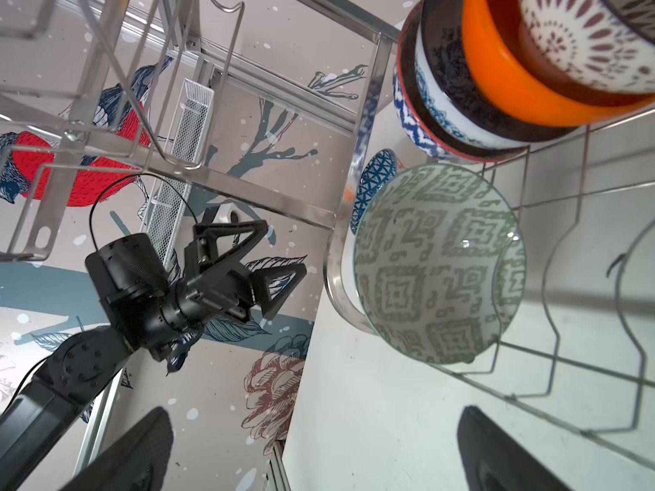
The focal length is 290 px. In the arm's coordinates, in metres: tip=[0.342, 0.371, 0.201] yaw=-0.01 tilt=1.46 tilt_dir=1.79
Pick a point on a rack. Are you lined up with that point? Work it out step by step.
Rack: pixel (594, 432)
Where the gripper would land if lowered straight down: (642, 485)
Gap right in the image ≈ -0.006 m
Gap up in the image ≈ 0.025 m
Image right, in the arm's axes = (cos(yaw), sin(yaw)) = (cos(-0.01), sin(-0.01)) = (1.000, -0.010)
Image up, in the arm's axes = (-sin(yaw), cos(yaw)) = (0.010, 1.000)
Move = gap right × image right + gap up × image up = -0.006 × (1.000, -0.010) + 0.025 × (0.010, 1.000) = (-0.006, 0.025) m
New position = tip + move = (0.342, 0.371) + (-0.006, 0.025) = (0.336, 0.396) m
Distance to move = √((-0.006)² + 0.025²) = 0.026 m
Lined up (within 0.02 m)? 0.026 ≥ 0.02, so no
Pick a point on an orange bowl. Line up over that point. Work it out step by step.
Orange bowl: pixel (513, 90)
Where the gripper would land if lowered straight down: (642, 485)
Gap right in the image ≈ 0.099 m (as if seen from straight overhead; perspective puts the point's pixel left of the landing spot)
Gap up in the image ≈ 0.116 m
Image right, in the arm's axes = (cos(yaw), sin(yaw)) = (cos(-0.01), sin(-0.01)) = (1.000, -0.010)
Image up, in the arm's axes = (-sin(yaw), cos(yaw)) = (0.010, 1.000)
Move = gap right × image right + gap up × image up = 0.099 × (1.000, -0.010) + 0.116 × (0.010, 1.000) = (0.100, 0.115) m
New position = tip + move = (0.342, 0.371) + (0.100, 0.115) = (0.442, 0.486) m
Distance to move = √(0.100² + 0.115²) = 0.152 m
Lined up already (within 0.02 m)? 0.152 ≥ 0.02, so no
